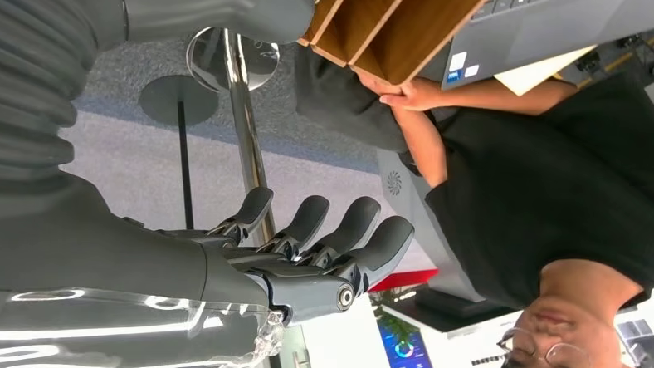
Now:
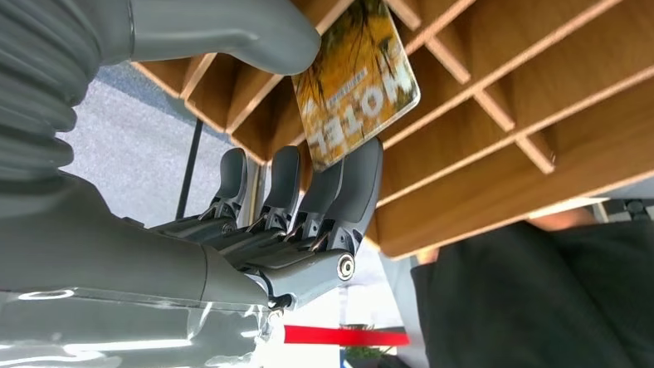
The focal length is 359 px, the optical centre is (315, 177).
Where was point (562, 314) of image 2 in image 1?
[572, 185]
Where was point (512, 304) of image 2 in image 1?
[524, 192]
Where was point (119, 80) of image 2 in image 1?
[92, 102]
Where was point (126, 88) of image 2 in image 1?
[101, 109]
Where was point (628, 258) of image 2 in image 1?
[619, 116]
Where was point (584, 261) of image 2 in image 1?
[580, 132]
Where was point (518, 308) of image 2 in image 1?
[531, 194]
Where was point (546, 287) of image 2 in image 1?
[551, 166]
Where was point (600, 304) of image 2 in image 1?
[604, 166]
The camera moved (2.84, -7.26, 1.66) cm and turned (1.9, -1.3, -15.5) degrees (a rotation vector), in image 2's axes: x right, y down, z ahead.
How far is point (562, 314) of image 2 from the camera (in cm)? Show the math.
In image 1: (572, 185)
Lens distortion: small
With the camera's turn undone = (572, 185) rotated by (-1.9, 1.3, 15.5) degrees = (572, 268)
Shift in y = 268 − 314 = -46 px
Pixels from centre = 268 − 177 = 91 px
Depth = (focal length × move down − pixels from centre × move ahead) / shift = (359 × (-7.26) − 91 × 1.66) / (-46) = (-2606.34 − 151.06) / (-46) = -2757.4 / (-46) = 59.9 cm
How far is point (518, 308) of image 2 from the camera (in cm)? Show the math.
In image 1: (531, 194)
Lens distortion: small
With the camera's turn undone = (531, 194) rotated by (-1.9, 1.3, 15.5) degrees = (529, 265)
Shift in y = 265 − 308 = -43 px
Pixels from centre = 265 − 177 = 88 px
Depth = (focal length × move down − pixels from centre × move ahead) / shift = (359 × (-7.26) − 88 × 1.66) / (-43) = (-2606.34 − 146.08) / (-43) = -2752.42 / (-43) = 64.0 cm
